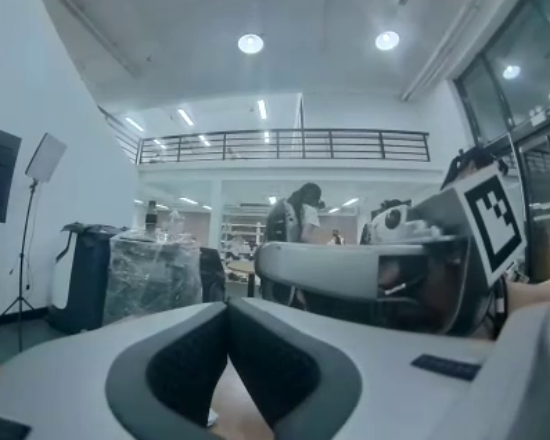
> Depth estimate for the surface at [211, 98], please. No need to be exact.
212in
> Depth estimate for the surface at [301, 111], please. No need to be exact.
214in
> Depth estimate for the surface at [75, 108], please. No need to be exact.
57in
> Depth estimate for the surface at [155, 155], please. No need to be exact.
192in
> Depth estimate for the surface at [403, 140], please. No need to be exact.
194in
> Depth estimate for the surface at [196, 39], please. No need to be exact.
145in
